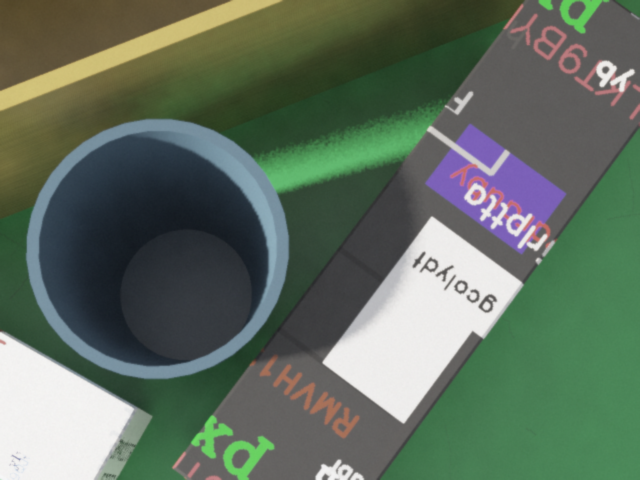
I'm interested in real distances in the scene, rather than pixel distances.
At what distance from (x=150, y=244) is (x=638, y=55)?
0.164m

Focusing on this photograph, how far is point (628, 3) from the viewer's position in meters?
0.588

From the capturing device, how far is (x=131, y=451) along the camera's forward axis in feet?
1.852

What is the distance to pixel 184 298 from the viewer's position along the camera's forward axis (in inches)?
22.45

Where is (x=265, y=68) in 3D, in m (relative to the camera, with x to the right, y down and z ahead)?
(-0.015, -0.048, 0.525)

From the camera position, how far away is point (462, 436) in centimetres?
56.8

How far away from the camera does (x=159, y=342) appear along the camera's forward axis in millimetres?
568

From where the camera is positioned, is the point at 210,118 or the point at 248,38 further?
the point at 210,118

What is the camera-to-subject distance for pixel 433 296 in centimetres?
48.4

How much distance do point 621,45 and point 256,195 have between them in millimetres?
103

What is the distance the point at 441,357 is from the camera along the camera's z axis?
0.482 meters

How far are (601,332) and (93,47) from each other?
0.179 m

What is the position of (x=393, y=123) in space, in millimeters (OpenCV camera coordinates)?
(23, -36, 582)

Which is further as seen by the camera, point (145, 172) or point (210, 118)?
point (210, 118)

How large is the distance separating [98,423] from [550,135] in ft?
0.484

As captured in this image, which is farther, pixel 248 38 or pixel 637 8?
pixel 637 8

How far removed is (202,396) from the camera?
57.0 centimetres
